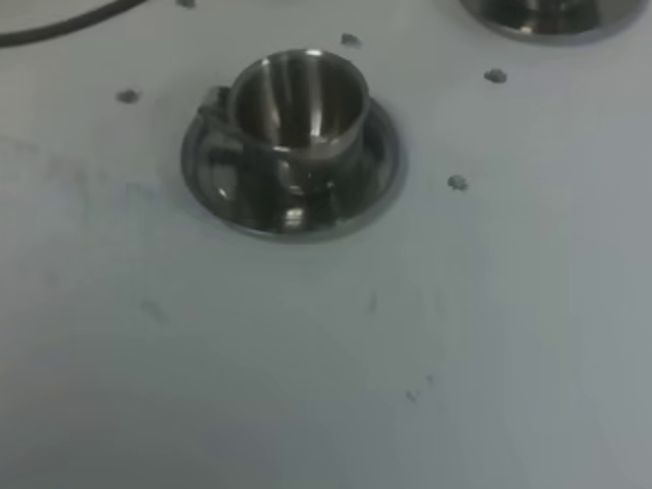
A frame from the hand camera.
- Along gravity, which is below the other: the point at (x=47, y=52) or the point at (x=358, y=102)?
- the point at (x=47, y=52)
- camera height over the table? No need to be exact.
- 35 centimeters
